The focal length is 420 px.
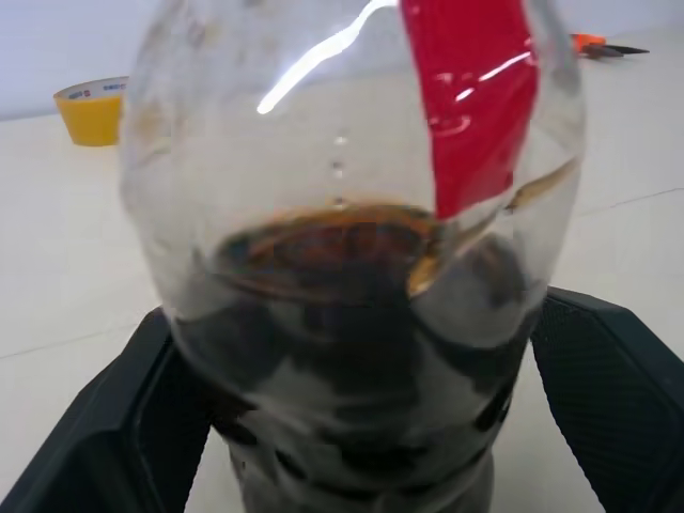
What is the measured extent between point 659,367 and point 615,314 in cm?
1.2

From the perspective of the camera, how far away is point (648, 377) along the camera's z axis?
6.2cm

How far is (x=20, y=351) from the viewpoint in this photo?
0.168m

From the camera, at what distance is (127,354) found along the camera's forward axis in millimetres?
68

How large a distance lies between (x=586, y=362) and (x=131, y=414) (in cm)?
7.3

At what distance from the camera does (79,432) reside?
0.188 ft

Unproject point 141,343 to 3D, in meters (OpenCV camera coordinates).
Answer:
(-0.033, 0.014, 0.070)

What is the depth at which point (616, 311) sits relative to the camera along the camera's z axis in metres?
0.074

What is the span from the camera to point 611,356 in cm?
6.8

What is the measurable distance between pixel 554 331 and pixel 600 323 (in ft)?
0.037

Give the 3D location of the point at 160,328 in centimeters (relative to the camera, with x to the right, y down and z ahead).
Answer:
(-3.1, 1.2, 7.2)

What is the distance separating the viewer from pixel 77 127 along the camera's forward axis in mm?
349

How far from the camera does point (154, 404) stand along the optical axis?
2.46 inches

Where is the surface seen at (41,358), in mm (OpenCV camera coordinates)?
(-118, 39, 164)

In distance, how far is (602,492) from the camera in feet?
0.227
